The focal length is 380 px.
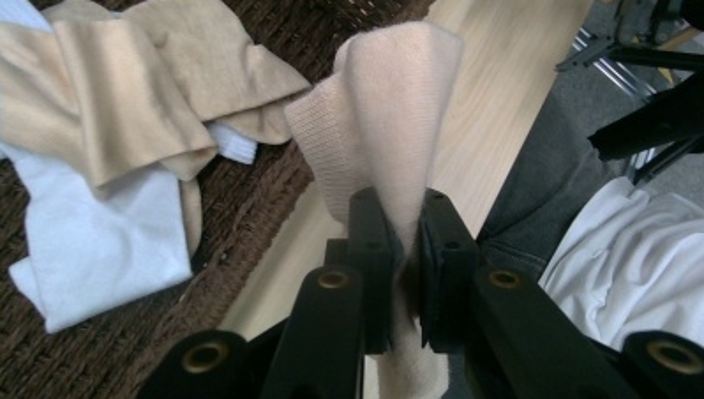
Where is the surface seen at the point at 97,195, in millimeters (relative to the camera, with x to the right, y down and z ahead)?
(-147, -3, 222)

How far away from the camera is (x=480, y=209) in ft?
1.075

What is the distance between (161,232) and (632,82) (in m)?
1.592

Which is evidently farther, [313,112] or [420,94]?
[313,112]

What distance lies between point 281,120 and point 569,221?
1.136 ft

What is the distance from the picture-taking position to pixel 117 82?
20.7 cm

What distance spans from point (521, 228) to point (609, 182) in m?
0.123

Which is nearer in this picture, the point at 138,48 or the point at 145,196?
the point at 138,48

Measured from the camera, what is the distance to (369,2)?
0.249 m

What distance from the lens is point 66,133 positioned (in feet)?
0.687

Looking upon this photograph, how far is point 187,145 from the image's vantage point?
22.0cm

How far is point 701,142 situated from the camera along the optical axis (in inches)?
46.18

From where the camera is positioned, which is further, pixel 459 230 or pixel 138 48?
pixel 138 48

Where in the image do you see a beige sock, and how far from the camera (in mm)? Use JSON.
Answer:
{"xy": [385, 115], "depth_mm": 87}

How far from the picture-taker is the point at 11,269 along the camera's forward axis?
0.708 ft

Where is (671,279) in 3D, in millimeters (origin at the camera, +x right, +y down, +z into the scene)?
(282, 71, 331)

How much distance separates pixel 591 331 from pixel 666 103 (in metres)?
0.329

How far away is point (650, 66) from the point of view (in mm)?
1212
